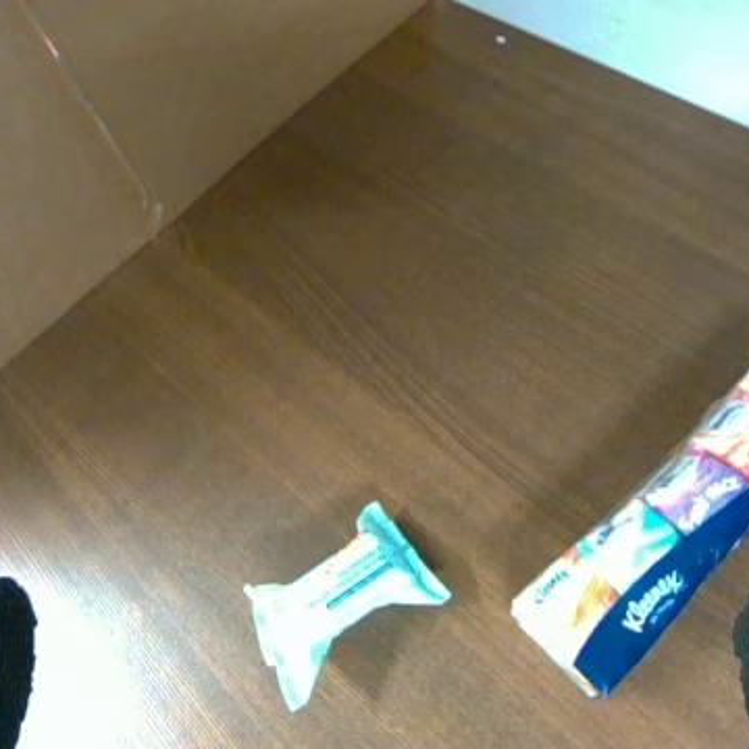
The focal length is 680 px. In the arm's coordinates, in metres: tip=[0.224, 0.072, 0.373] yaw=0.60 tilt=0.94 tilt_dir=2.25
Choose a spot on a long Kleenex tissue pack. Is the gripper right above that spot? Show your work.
Long Kleenex tissue pack: at (598, 606)
Spot straight below the gripper: (470, 703)
Gap right in the picture ≈ 0.079 m
Gap up in the picture ≈ 0.050 m
Picture right, in the arm's axes = (cos(yaw), sin(yaw)) = (cos(0.60), sin(0.60)) = (0.825, 0.565)
Picture up, in the arm's axes = (-sin(yaw), cos(yaw)) = (-0.565, 0.825)
Move = gap right * picture right + gap up * picture up = 0.079 * (0.825, 0.565) + 0.050 * (-0.565, 0.825) = (0.037, 0.086) m
Target = tip + move = (0.224, 0.072) + (0.037, 0.086) = (0.261, 0.158) m
Length of the move = sqrt(0.037^2 + 0.086^2) = 0.094 m
Lined up (within 0.02 m)? 0.094 >= 0.02, so no
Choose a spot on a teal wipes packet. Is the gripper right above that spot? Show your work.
Teal wipes packet: at (375, 575)
Spot straight below the gripper: (470, 703)
Gap right in the picture ≈ -0.058 m
Gap up in the picture ≈ 0.073 m
Picture right, in the arm's axes = (cos(yaw), sin(yaw)) = (cos(0.60), sin(0.60)) = (0.825, 0.565)
Picture up, in the arm's axes = (-sin(yaw), cos(yaw)) = (-0.565, 0.825)
Move = gap right * picture right + gap up * picture up = -0.058 * (0.825, 0.565) + 0.073 * (-0.565, 0.825) = (-0.089, 0.027) m
Target = tip + move = (0.224, 0.072) + (-0.089, 0.027) = (0.135, 0.099) m
Length of the move = sqrt((-0.089)^2 + 0.027^2) = 0.093 m
Lined up (within 0.02 m)? 0.093 >= 0.02, so no
